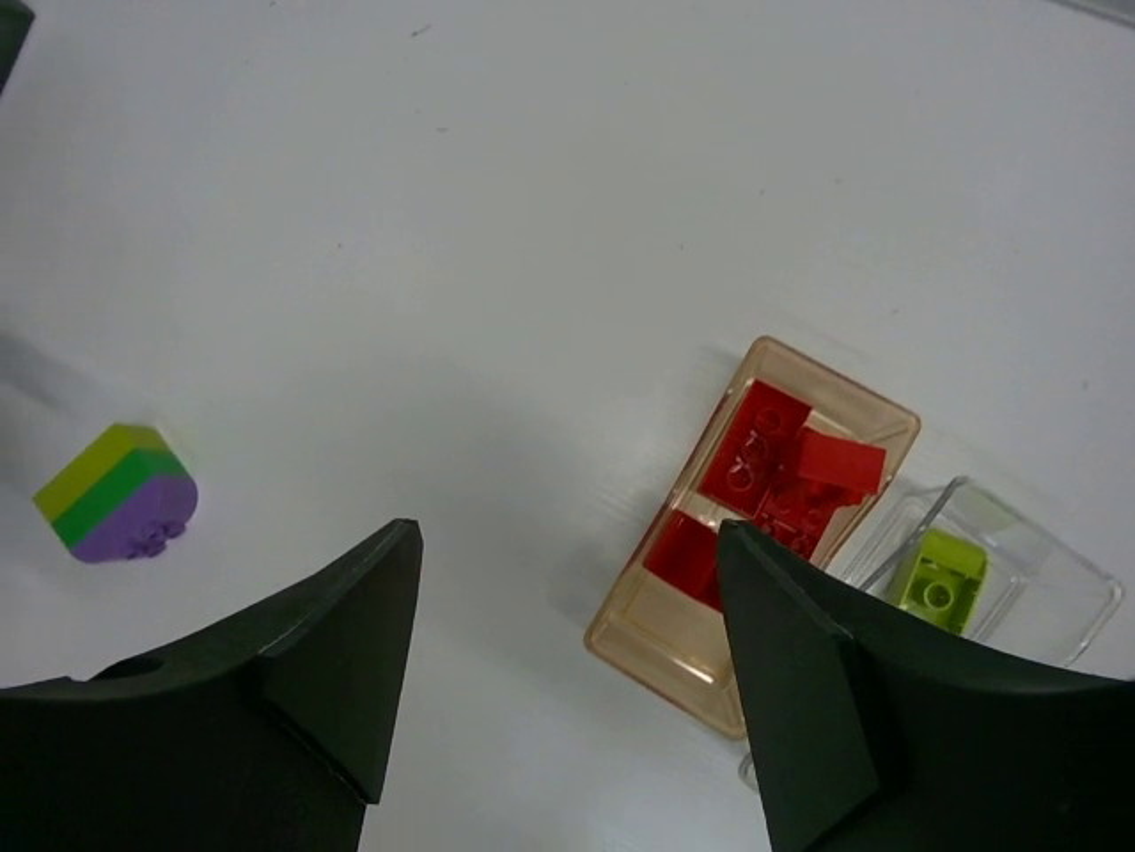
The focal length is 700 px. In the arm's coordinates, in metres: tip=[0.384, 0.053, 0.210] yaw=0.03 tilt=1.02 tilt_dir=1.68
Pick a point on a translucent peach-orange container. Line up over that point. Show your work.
Translucent peach-orange container: pixel (621, 643)
Where the gripper would land: (626, 541)
Gap right in the picture ≈ -0.004 m
Gap up in the picture ≈ -0.053 m
Picture right, in the arm's axes = (cos(yaw), sin(yaw)) = (cos(0.03), sin(0.03)) = (1.000, 0.030)
Picture up, in the arm's axes = (-sin(yaw), cos(yaw)) = (-0.030, 1.000)
Move = gap right × picture right + gap up × picture up = -0.004 × (1.000, 0.030) + (-0.053) × (-0.030, 1.000) = (-0.002, -0.053) m
New position = tip + move = (0.384, 0.053) + (-0.002, -0.053) = (0.382, 0.000) m
Length of the move = √((-0.002)² + (-0.053)²) = 0.053 m
Lined up to begin with (within 0.02 m)? 0.053 ≥ 0.02, so no
